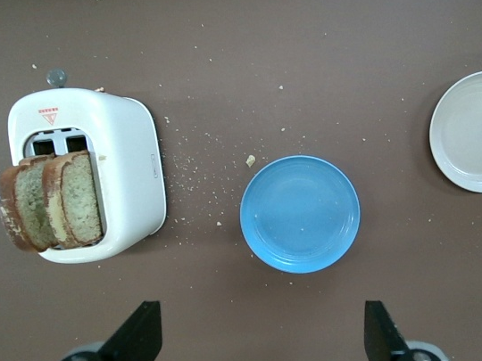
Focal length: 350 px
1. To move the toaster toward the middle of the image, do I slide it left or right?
Right
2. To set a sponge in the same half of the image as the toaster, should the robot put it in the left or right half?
Left
